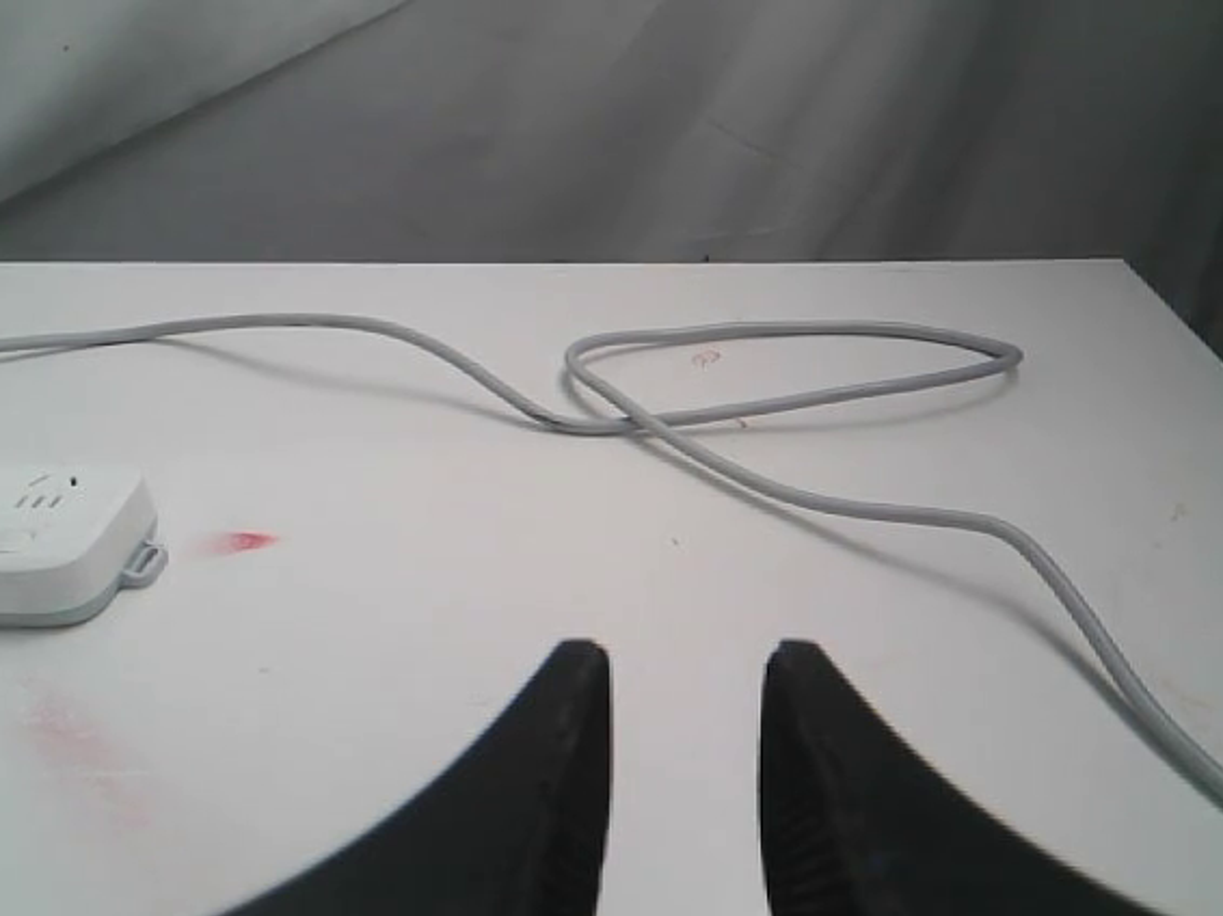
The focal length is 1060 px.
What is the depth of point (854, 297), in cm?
64.5
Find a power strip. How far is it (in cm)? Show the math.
Location: (65, 528)
Endpoints: (74, 467), (74, 623)
Size in pixels = 623 - 467 = 156 px
Physical size ≈ 6.1 cm
Depth = focal length · physical size / size in pixels = 1060 · 6.1 / 156 = 41.4 cm
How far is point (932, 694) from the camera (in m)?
0.372
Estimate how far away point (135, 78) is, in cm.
83.9
